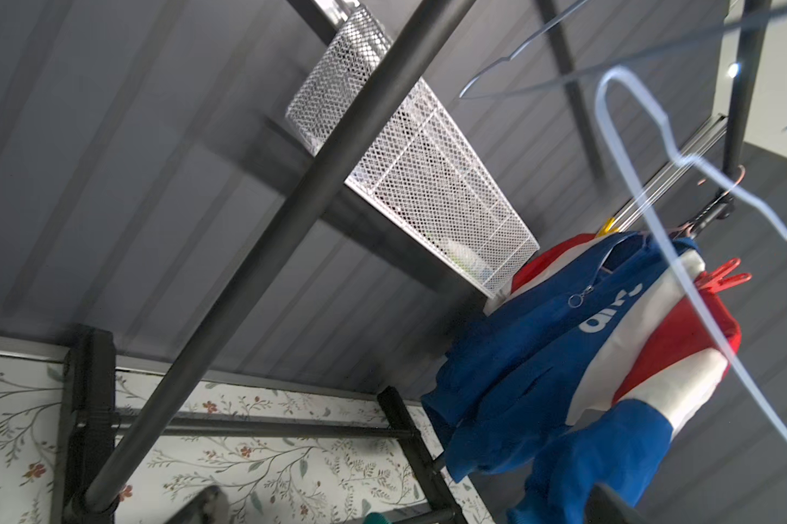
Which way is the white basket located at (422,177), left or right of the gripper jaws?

right

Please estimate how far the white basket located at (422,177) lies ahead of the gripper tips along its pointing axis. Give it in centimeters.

The white basket located at (422,177): 32.0 cm.

